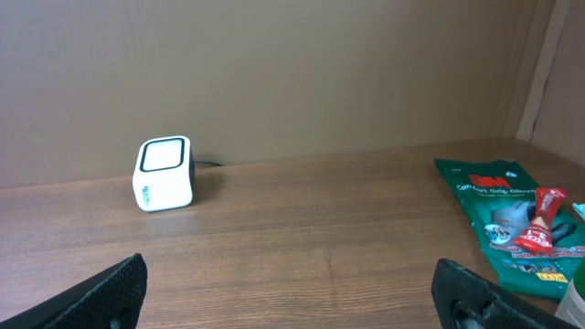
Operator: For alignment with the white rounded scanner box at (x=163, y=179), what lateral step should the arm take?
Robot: From here, 20.6 cm left.
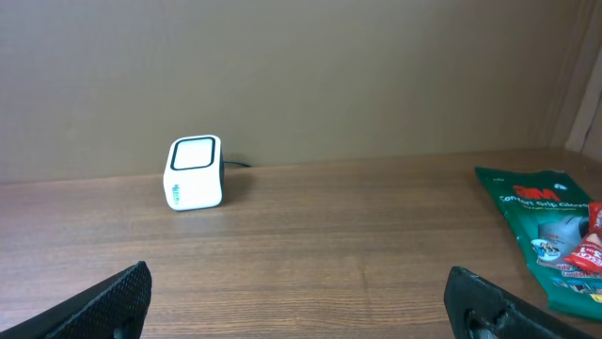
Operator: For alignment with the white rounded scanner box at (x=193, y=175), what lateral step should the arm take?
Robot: From here, 17.1 cm left.
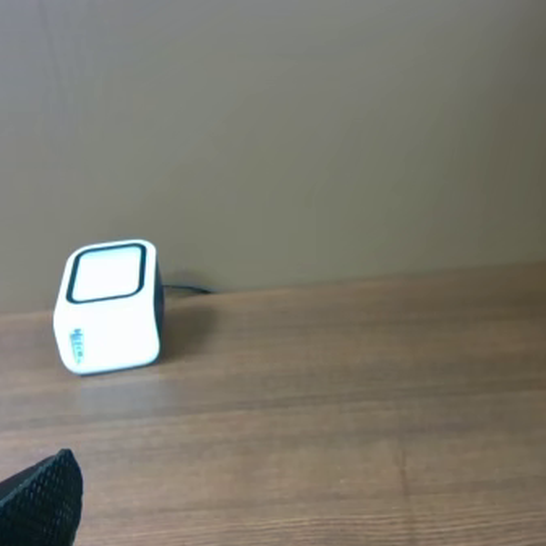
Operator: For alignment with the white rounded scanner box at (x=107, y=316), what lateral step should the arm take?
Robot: From here, 20.9 cm left.
